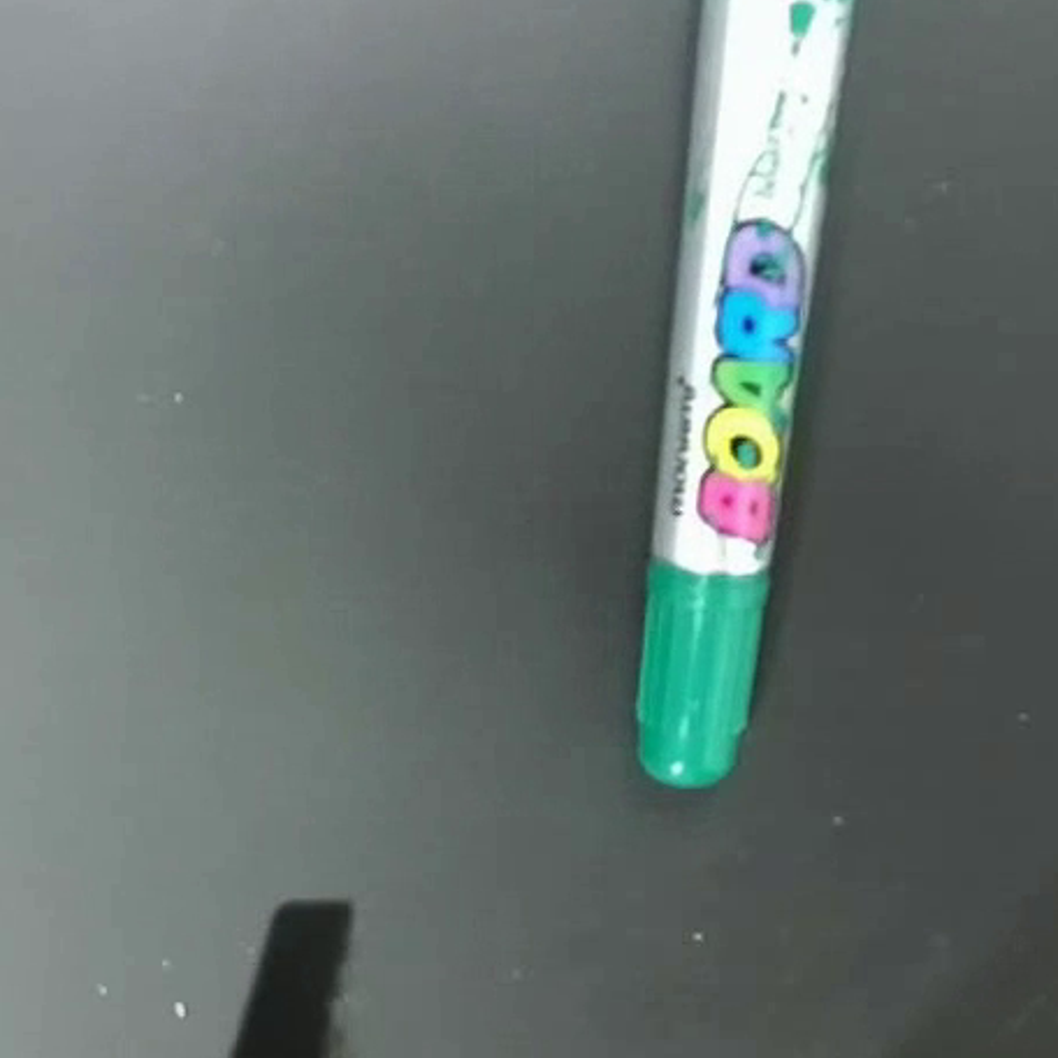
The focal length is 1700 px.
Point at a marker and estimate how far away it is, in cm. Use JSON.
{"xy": [738, 230], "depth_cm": 22.1}
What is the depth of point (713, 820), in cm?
26.8
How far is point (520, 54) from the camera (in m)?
0.230
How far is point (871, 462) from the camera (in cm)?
24.9
